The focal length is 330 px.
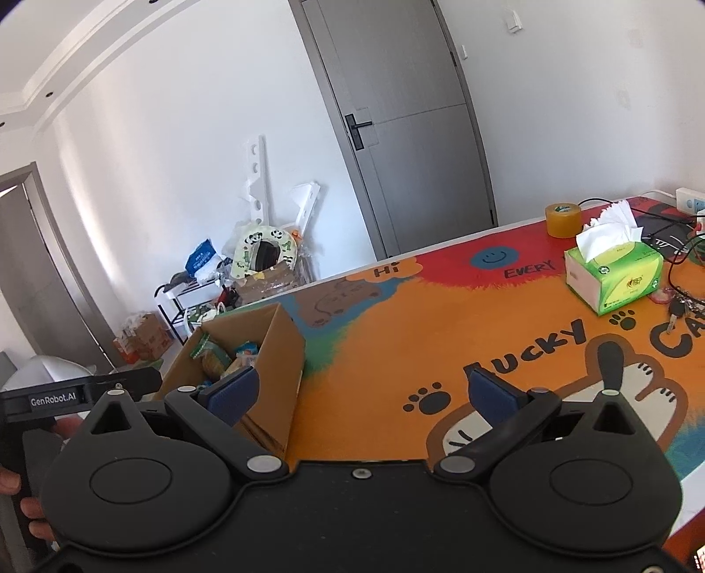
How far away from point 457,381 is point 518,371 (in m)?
0.07

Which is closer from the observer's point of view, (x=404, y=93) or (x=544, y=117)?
(x=544, y=117)

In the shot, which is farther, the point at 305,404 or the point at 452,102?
the point at 452,102

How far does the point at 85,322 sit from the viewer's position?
2.07m

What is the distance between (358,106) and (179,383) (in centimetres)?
182.8

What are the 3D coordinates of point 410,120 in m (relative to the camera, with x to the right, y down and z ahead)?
(0.291, -1.016, 1.778)

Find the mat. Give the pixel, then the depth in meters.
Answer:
(397, 353), 0.437 meters

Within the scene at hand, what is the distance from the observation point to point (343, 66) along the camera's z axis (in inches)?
63.64

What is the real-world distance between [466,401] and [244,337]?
323 mm

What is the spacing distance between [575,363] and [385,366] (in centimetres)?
23.8

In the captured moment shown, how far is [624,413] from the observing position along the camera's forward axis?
6.4 cm

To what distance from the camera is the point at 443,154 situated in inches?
73.75

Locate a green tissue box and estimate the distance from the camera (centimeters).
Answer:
(617, 273), 32.0 centimeters

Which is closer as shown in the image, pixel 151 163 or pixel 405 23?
pixel 405 23

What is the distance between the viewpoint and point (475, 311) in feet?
1.50

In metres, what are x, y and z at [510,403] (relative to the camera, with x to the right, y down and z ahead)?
(0.047, 0.036, 0.093)

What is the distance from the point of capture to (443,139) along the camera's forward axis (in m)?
1.83

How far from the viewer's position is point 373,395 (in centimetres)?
38.2

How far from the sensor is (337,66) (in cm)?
161.6
